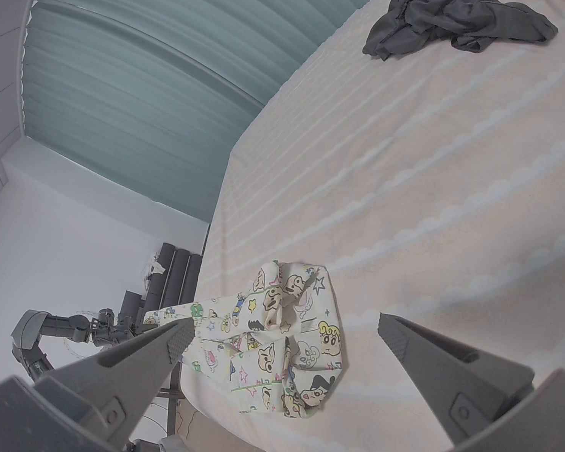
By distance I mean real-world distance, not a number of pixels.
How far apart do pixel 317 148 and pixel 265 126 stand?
0.58 meters

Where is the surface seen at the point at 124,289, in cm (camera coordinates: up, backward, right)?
(-65.7, -163.2, -161.4)

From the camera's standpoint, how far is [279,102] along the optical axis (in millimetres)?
897

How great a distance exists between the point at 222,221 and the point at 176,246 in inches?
67.20

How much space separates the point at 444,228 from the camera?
16.7cm

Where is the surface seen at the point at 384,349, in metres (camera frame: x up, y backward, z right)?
(-0.127, -0.168, 0.104)

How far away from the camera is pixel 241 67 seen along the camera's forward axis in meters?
1.13

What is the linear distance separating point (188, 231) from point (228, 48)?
6.518 ft

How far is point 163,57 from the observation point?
999mm

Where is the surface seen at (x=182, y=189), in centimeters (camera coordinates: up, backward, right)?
(40.9, -206.8, -113.3)

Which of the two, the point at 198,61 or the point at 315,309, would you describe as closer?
the point at 315,309

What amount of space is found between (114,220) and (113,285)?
0.72 metres

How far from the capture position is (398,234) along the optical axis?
0.21 metres

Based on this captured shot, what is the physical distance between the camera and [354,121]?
1.163 ft

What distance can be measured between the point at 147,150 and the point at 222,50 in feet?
3.92

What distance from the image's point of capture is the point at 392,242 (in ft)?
0.69

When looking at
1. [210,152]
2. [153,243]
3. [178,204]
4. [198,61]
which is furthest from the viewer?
[178,204]

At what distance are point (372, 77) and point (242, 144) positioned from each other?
0.93 metres

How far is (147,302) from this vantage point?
1.65 meters

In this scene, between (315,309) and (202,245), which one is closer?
(315,309)

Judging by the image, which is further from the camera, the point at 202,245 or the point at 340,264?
the point at 202,245

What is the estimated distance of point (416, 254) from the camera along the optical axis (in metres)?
0.18

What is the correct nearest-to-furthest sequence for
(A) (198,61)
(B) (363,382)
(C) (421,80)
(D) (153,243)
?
1. (B) (363,382)
2. (C) (421,80)
3. (A) (198,61)
4. (D) (153,243)
